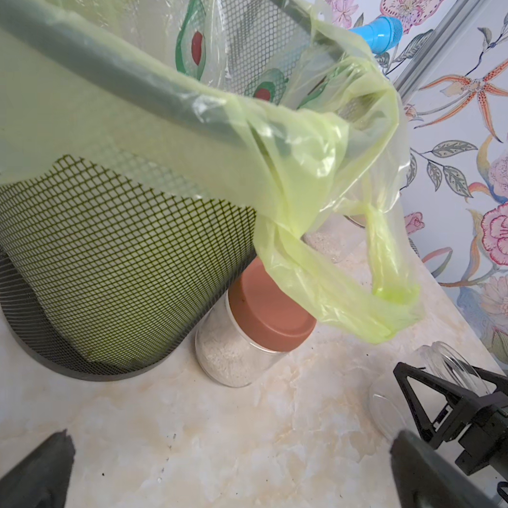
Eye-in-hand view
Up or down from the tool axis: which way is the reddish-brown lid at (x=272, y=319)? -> Down
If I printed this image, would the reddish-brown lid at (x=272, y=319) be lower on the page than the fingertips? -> No
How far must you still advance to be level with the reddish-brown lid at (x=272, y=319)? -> 15.8 centimetres
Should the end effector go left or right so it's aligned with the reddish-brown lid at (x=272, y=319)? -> Right
